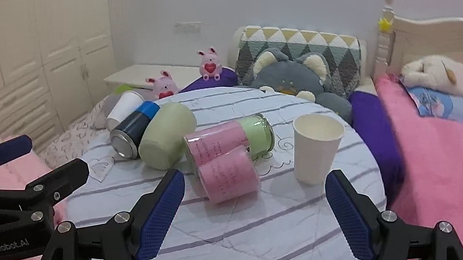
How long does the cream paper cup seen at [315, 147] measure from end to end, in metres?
~0.103 m
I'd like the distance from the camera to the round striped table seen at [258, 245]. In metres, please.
~0.218 m
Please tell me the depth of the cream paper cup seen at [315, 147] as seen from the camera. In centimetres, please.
~26.4 cm
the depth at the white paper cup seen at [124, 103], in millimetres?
~397 mm
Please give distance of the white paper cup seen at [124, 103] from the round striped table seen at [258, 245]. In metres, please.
~0.366 m
